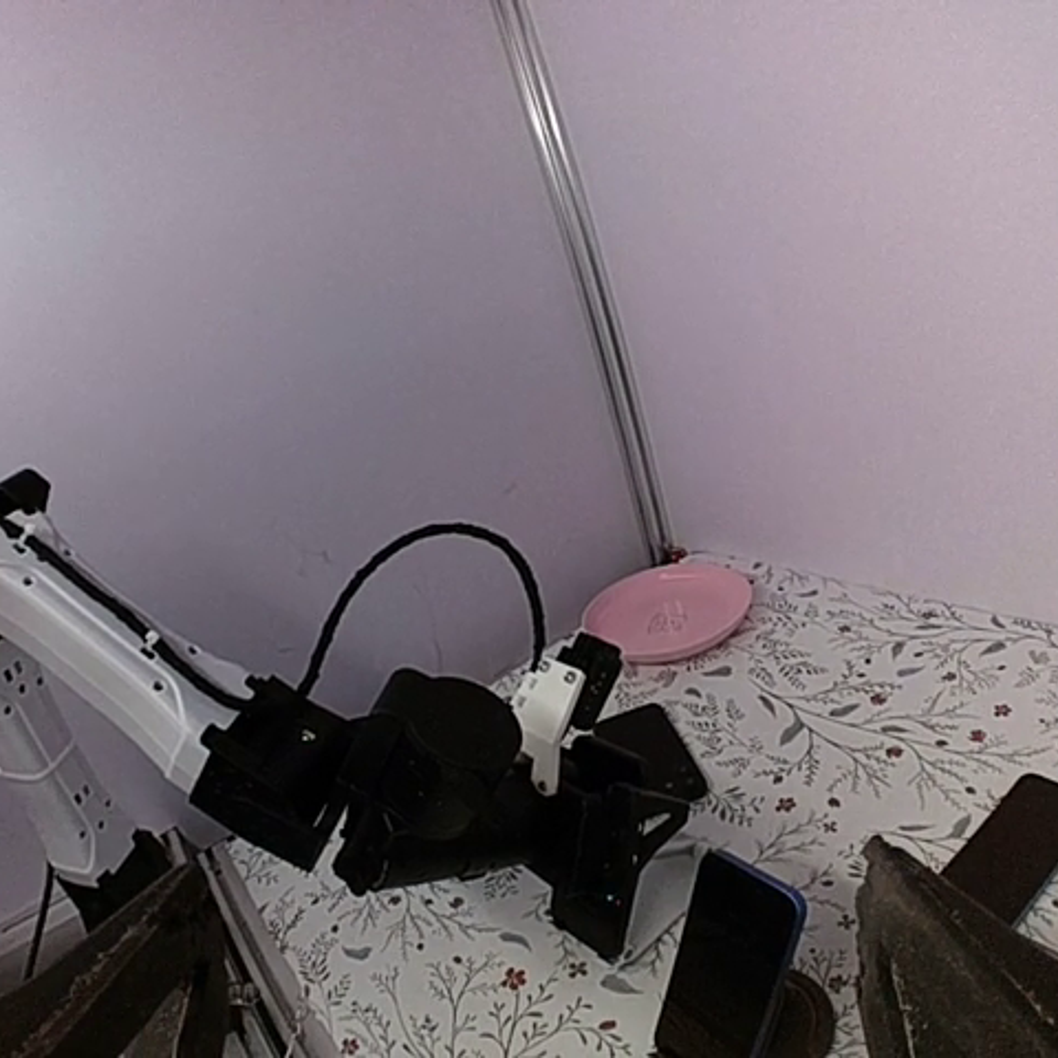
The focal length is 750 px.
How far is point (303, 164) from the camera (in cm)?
71.2
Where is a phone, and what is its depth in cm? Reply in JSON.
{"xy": [743, 920], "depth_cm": 33.9}
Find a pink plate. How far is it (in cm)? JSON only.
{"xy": [671, 611], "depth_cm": 87.5}
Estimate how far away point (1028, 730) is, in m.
0.513
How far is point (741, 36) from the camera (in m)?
0.615
